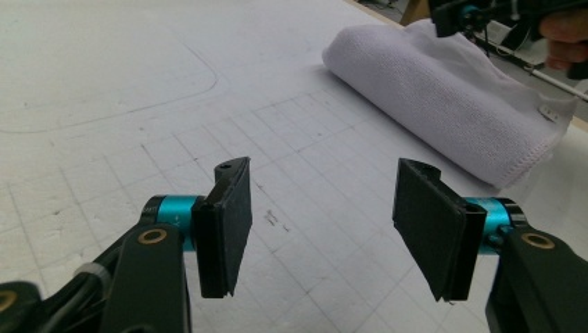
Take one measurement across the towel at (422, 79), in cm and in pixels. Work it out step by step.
Real size ≈ 17.5 cm
Opposite edges: (340, 33), (549, 151)
Size in pixels = √((549 − 340)² + (151 − 33)²) = 240 px
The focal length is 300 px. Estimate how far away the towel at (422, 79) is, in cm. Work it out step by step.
Depth = focal length × real size ÷ size in pixels = 300 × 17.5 ÷ 240 = 21.9 cm
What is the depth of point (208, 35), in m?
0.29
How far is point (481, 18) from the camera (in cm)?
23.6
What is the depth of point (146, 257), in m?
0.06
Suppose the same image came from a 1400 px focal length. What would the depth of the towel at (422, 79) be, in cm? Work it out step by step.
Depth = focal length × real size ÷ size in pixels = 1400 × 17.5 ÷ 240 = 102.1 cm
